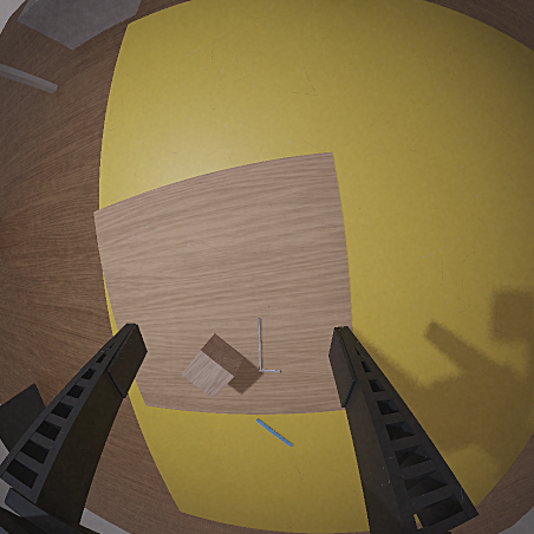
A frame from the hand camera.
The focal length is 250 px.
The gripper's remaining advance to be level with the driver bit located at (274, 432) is 8.9 centimetres.
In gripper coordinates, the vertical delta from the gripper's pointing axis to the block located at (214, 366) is 11.9 centimetres down.
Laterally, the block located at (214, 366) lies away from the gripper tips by 3.9 centimetres to the left.
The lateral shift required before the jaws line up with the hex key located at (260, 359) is 0.7 centimetres to the right.
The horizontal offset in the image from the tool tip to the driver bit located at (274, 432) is 2.4 centimetres to the right.
